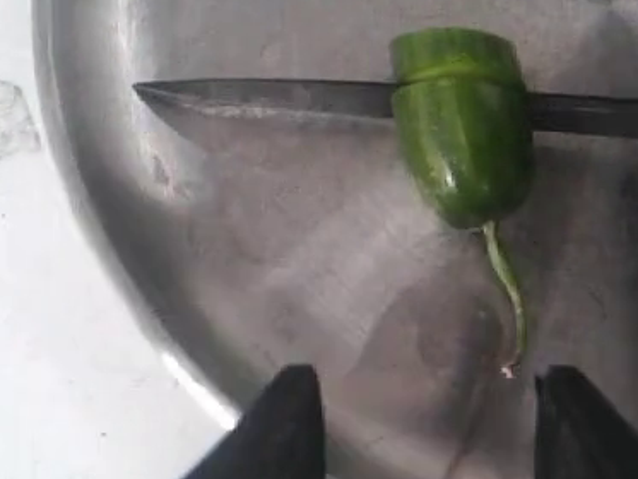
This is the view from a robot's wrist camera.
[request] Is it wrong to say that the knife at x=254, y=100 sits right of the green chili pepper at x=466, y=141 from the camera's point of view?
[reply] Yes
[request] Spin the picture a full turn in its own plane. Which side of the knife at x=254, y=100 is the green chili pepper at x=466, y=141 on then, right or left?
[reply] Right
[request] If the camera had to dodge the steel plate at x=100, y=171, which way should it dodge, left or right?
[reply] Right
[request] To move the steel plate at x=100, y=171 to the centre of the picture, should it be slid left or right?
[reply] Right
